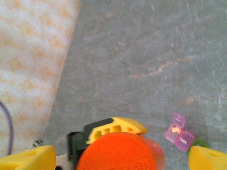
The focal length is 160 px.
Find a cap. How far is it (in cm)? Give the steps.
Location: (116, 166)
Edges: (78, 162), (155, 162)
Size in the image = 155 - 78 = 77 px
True size: about 5.1 cm
Depth = focal length * true size / size in the image = 160 * 5.1 / 77 = 10.6 cm
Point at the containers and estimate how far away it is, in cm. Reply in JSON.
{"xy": [180, 136], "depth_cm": 34.8}
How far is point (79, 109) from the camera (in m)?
0.588
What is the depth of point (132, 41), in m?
0.492
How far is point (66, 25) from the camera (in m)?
0.740
